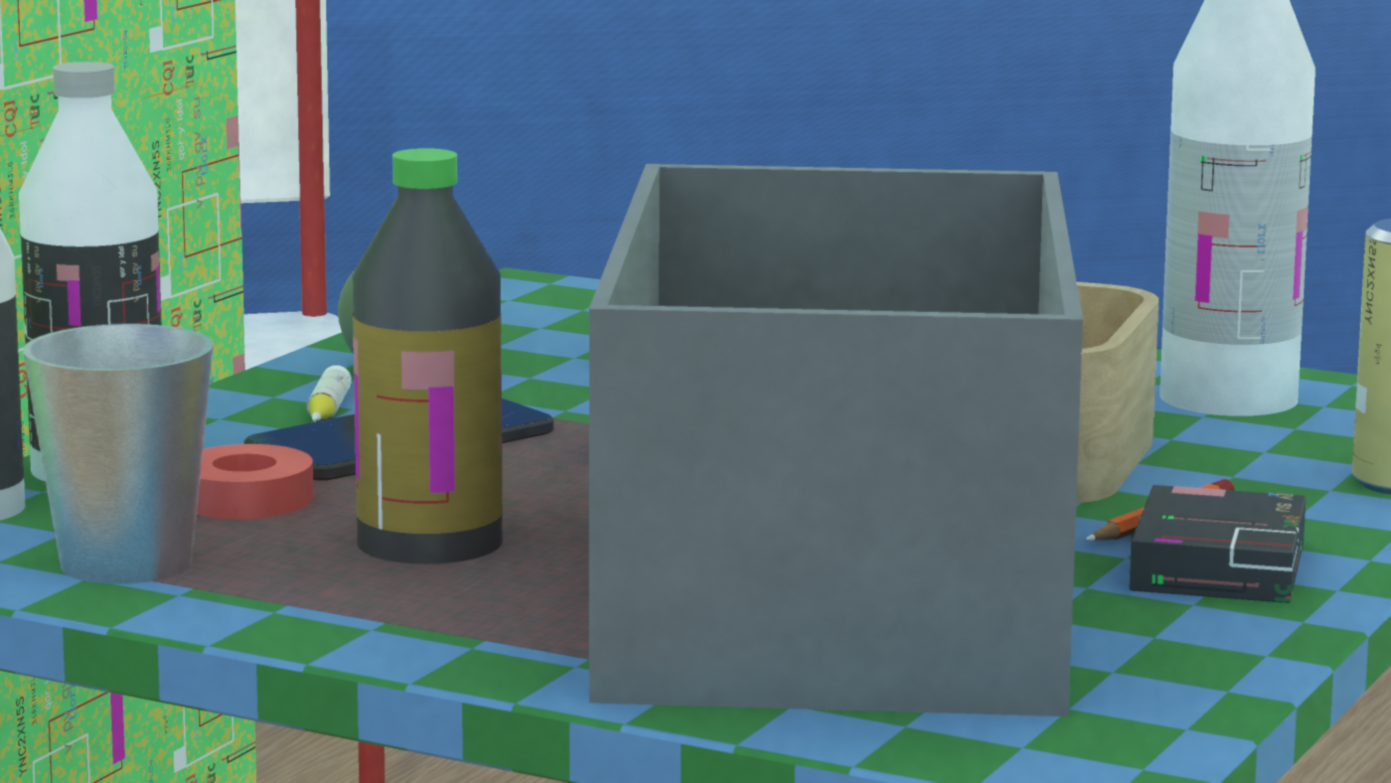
If you measured straight from the cup at (121, 445) to the marker at (329, 393) with a ruler, what would you get? -> 0.30 meters
How far does the marker at (329, 393) lie from the point of view of this shot? -> 1.90 meters
Estimate depth: point (853, 67). -> 4.47 meters
How much distance separates the camera from the box at (1218, 544)? -> 1.62 meters
Determine whether the cup at (121, 445) is positioned at a distance of less than 2 meters from the camera. Yes or no? -> Yes
Tell me the distance between the camera and point (603, 335). -> 1.44 meters
